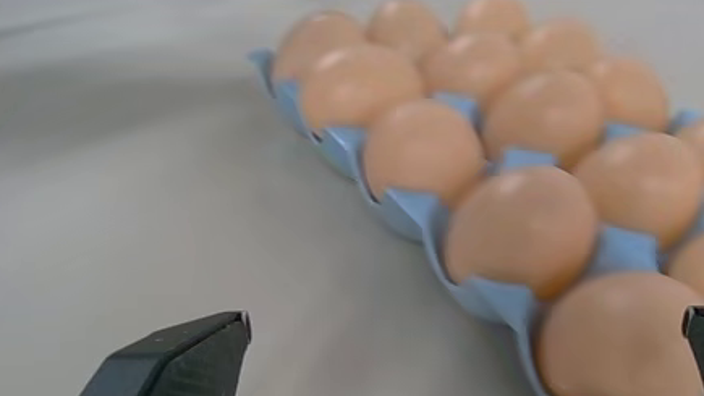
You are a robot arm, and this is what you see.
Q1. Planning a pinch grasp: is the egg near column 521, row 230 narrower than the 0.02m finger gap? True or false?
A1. False

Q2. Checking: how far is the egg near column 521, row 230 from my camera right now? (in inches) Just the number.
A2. 7.1

